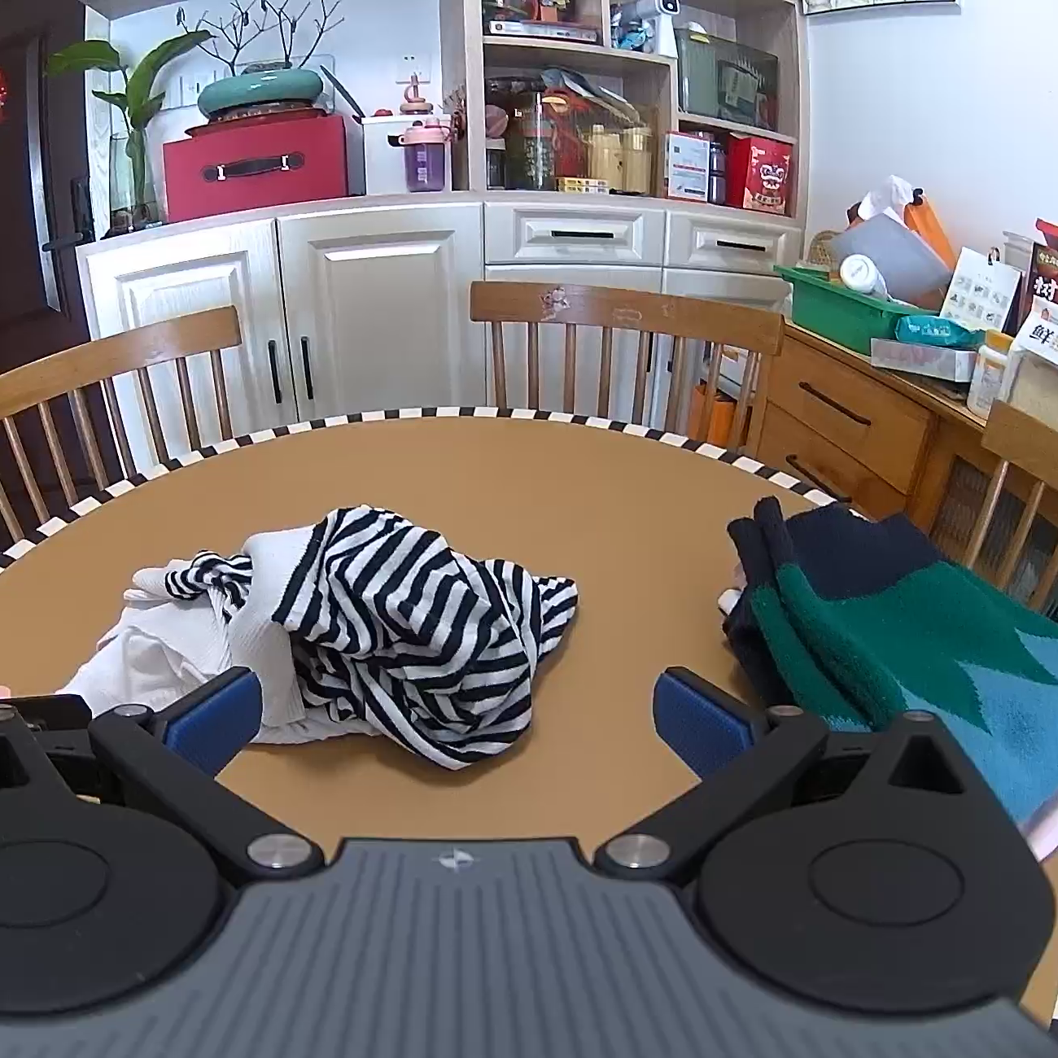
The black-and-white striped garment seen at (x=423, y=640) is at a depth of 277 mm.
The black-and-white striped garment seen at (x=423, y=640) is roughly 133 mm across.
